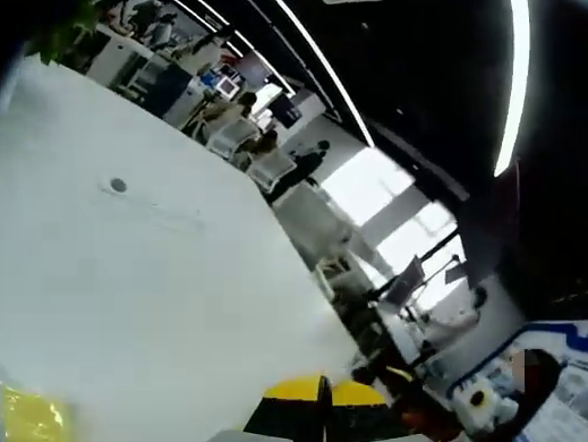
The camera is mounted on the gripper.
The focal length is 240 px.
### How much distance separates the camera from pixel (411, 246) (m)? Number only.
4.00

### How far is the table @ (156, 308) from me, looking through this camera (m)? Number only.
0.27

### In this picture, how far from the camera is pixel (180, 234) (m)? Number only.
0.43

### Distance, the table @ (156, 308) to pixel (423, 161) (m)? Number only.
4.21

